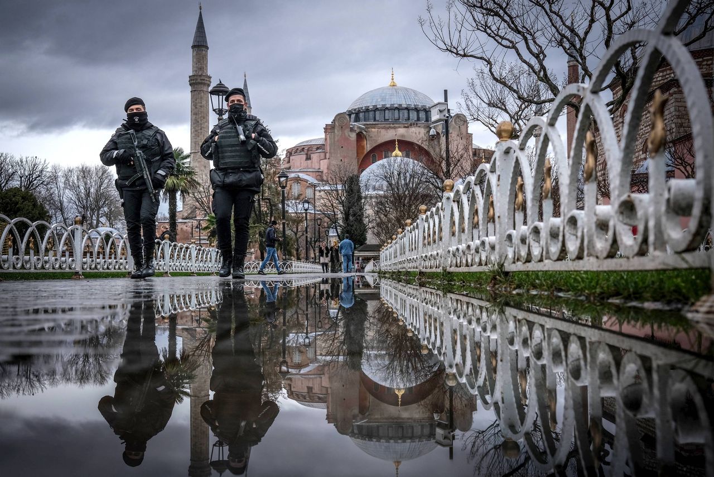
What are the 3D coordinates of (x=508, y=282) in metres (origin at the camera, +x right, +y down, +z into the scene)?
(0.99, 0.29, 4.09)

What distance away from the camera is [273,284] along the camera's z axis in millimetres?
9031

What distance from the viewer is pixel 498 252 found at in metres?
4.35

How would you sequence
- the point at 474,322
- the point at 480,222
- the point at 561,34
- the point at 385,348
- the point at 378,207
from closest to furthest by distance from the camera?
the point at 385,348 < the point at 474,322 < the point at 480,222 < the point at 561,34 < the point at 378,207

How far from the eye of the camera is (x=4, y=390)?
46.2 inches

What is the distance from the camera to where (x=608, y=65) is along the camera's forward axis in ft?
8.29

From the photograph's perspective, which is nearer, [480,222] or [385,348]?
[385,348]

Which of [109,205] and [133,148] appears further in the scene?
[109,205]

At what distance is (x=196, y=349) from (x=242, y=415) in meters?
0.87

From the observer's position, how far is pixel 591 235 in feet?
8.72

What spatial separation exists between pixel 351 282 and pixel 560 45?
7.59m

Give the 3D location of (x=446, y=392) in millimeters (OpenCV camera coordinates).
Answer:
(187, 323, 1306)

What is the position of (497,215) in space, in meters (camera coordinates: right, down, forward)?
(0.99, -0.16, 4.41)

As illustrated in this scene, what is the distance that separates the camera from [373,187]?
57.8 meters

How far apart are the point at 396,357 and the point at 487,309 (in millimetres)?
1483

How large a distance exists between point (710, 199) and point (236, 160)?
7.03 meters

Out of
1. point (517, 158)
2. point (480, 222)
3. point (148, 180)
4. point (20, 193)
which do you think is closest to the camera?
point (517, 158)

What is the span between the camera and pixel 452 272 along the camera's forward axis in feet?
21.1

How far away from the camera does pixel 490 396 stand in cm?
126

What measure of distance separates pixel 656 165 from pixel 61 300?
3.64 m

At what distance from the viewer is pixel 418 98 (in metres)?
78.1

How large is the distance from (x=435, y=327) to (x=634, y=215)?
3.05ft

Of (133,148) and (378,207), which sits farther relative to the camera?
(378,207)
